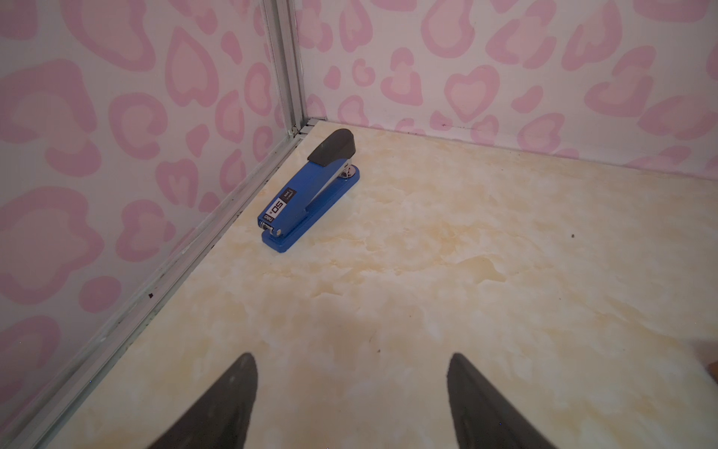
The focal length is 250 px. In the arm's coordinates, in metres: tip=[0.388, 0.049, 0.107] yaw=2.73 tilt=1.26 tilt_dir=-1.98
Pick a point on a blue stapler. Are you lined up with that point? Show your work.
Blue stapler: pixel (307, 190)
Spot straight below the gripper: (347, 423)
Error right in the image ≈ -0.041 m
Error up in the image ≈ 0.175 m
Image right, in the arm's axes = (cos(yaw), sin(yaw)) = (cos(2.73), sin(2.73)) = (-0.916, 0.400)
Image up, in the arm's axes = (-sin(yaw), cos(yaw)) = (-0.400, -0.916)
Move = error right × image right + error up × image up = -0.041 × (-0.916, 0.400) + 0.175 × (-0.400, -0.916) = (-0.032, -0.177) m
New position = tip + move = (0.388, 0.049) + (-0.032, -0.177) = (0.356, -0.128) m
Distance to move = √((-0.032)² + (-0.177)²) = 0.180 m
Lined up (within 0.02 m)? 0.180 ≥ 0.02, so no
